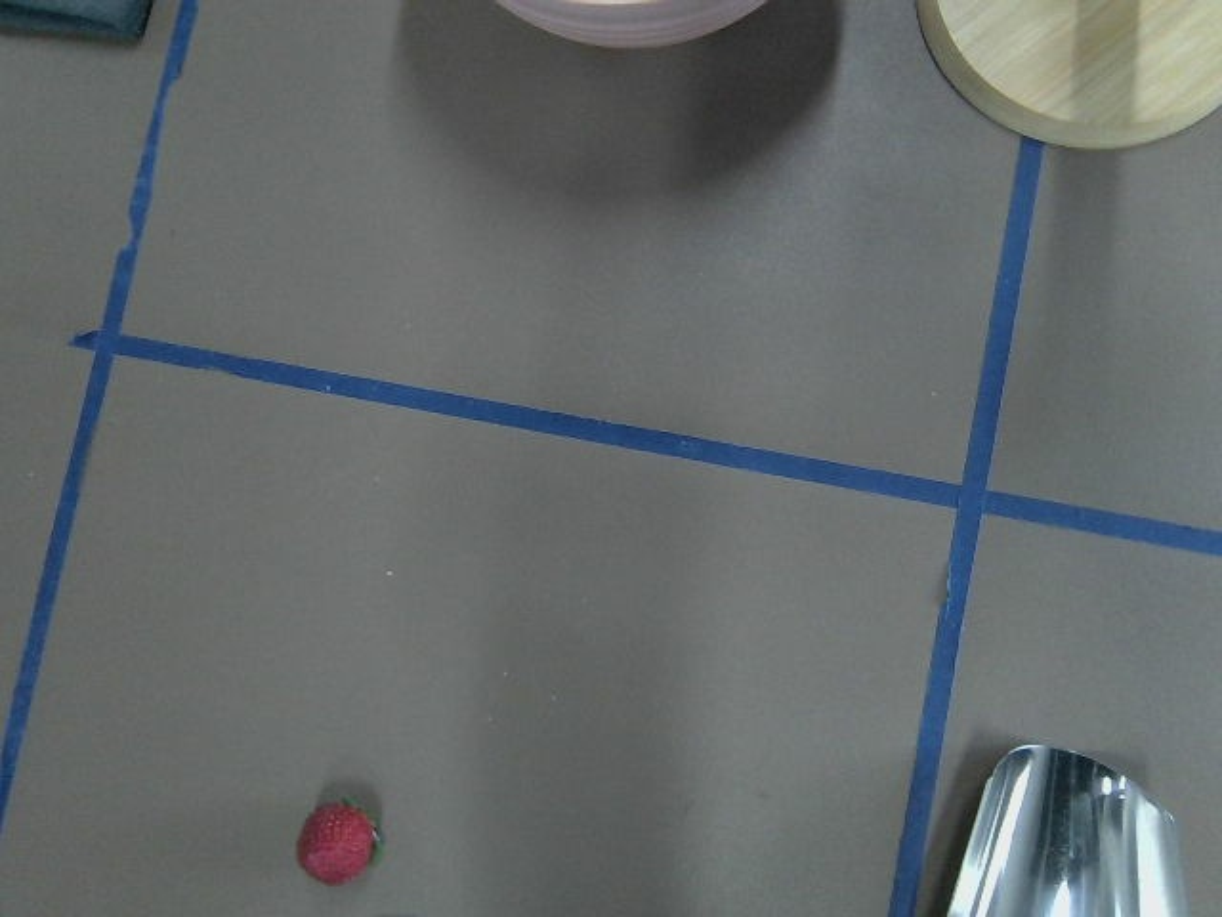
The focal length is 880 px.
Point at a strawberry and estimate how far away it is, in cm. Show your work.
Location: (337, 845)
Edges: (310, 816), (364, 870)
Apparent span = √((364 − 310)² + (870 − 816)²) = 76 px
Physical span ≈ 3.2 cm
Depth = focal length × physical span ÷ apparent span = 880 × 3.2 ÷ 76 = 37.1 cm
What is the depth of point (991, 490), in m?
0.371
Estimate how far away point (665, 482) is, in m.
0.385
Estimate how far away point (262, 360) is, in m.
0.408
